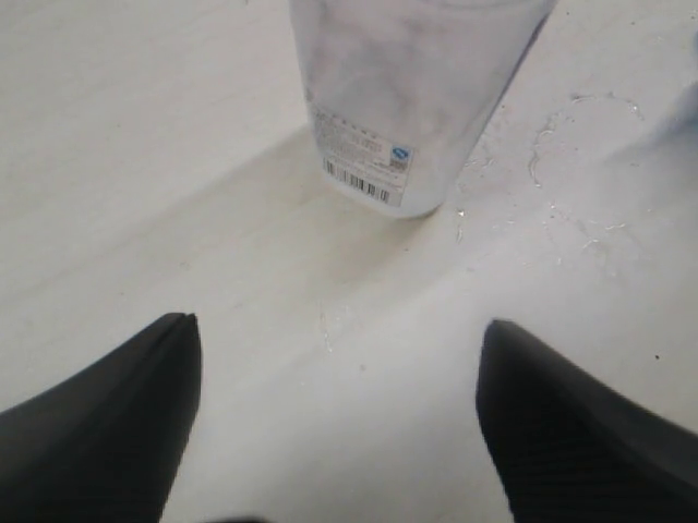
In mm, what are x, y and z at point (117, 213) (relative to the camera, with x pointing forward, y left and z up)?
(241, 103, 11)

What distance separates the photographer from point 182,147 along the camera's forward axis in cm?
25.2

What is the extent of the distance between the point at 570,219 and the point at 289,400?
142 mm

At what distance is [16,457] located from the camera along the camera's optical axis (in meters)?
0.07

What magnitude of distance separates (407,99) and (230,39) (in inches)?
5.75

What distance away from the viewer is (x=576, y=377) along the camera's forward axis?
92 mm

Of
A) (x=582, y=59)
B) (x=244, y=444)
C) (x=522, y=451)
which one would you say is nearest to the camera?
(x=522, y=451)

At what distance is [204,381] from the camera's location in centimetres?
21.2

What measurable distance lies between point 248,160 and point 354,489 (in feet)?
0.48

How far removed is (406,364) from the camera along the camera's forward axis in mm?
214

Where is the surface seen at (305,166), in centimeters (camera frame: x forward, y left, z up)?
(24.7, 1.9, 3.3)

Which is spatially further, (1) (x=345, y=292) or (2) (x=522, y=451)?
(1) (x=345, y=292)

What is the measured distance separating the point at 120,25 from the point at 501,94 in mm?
204

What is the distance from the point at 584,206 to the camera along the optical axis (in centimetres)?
23.7

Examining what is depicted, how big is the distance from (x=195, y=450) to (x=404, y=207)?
0.13 meters

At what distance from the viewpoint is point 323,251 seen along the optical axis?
0.23m

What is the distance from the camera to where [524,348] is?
0.340 ft

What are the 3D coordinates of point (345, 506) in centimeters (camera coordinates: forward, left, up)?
(19.7, 0.1, -9.8)

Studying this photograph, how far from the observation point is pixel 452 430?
205 mm

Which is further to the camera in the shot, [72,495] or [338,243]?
[338,243]

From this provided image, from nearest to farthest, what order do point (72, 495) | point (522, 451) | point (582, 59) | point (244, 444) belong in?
point (72, 495) → point (522, 451) → point (244, 444) → point (582, 59)

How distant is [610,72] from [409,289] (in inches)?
5.83
